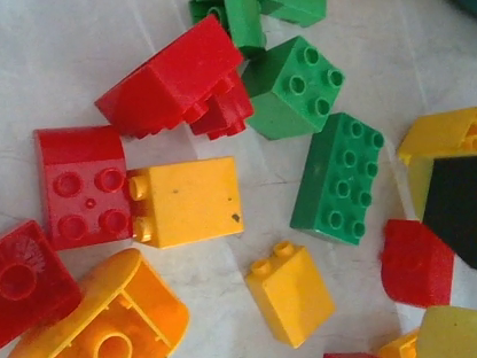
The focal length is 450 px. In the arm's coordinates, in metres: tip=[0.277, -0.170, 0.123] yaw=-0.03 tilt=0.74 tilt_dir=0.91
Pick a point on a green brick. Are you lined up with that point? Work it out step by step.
Green brick: at (341, 166)
Spot straight below the gripper: (94, 286)
Gap right in the image ≈ 0.130 m
Gap up in the image ≈ 0.049 m
Image right, in the arm's axes = (cos(yaw), sin(yaw)) = (cos(-0.03), sin(-0.03)) = (1.000, -0.030)
Image up, in the arm's axes = (-sin(yaw), cos(yaw)) = (0.030, 1.000)
Move = gap right × image right + gap up × image up = 0.130 × (1.000, -0.030) + 0.049 × (0.030, 1.000) = (0.131, 0.045) m
New position = tip + move = (0.277, -0.170) + (0.131, 0.045) = (0.408, -0.125) m
Distance to move = √(0.131² + 0.045²) = 0.139 m
Lined up (within 0.02 m)? 0.139 ≥ 0.02, so no
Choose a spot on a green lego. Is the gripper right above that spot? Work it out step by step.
Green lego: at (292, 85)
Spot straight below the gripper: (94, 286)
Gap right in the image ≈ 0.084 m
Gap up in the image ≈ 0.081 m
Image right, in the arm's axes = (cos(yaw), sin(yaw)) = (cos(-0.03), sin(-0.03)) = (1.000, -0.030)
Image up, in the arm's axes = (-sin(yaw), cos(yaw)) = (0.030, 1.000)
Move = gap right × image right + gap up × image up = 0.084 × (1.000, -0.030) + 0.081 × (0.030, 1.000) = (0.086, 0.078) m
New position = tip + move = (0.277, -0.170) + (0.086, 0.078) = (0.363, -0.092) m
Distance to move = √(0.086² + 0.078²) = 0.116 m
Lined up (within 0.02 m)? 0.116 ≥ 0.02, so no
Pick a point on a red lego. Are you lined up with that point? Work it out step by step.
Red lego: at (13, 286)
Spot straight below the gripper: (94, 286)
Gap right in the image ≈ -0.024 m
Gap up in the image ≈ 0.000 m
Image right, in the arm's axes = (cos(yaw), sin(yaw)) = (cos(-0.03), sin(-0.03)) = (1.000, -0.030)
Image up, in the arm's axes = (-sin(yaw), cos(yaw)) = (0.030, 1.000)
Move = gap right × image right + gap up × image up = -0.024 × (1.000, -0.030) + 0.000 × (0.030, 1.000) = (-0.024, 0.001) m
New position = tip + move = (0.277, -0.170) + (-0.024, 0.001) = (0.253, -0.169) m
Distance to move = √((-0.024)² + 0.001²) = 0.024 m
Lined up (within 0.02 m)? 0.024 ≥ 0.02, so no
